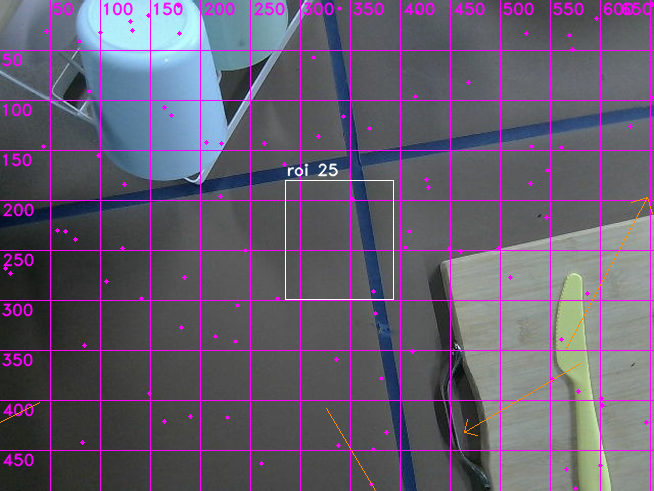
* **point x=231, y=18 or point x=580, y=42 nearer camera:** Point x=231, y=18
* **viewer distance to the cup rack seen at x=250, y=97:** 366 millimeters
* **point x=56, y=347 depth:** 362 millimeters
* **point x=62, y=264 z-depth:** 363 millimeters
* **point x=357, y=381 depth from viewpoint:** 368 millimeters
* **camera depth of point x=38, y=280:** 362 millimeters
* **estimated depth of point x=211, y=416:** 364 millimeters
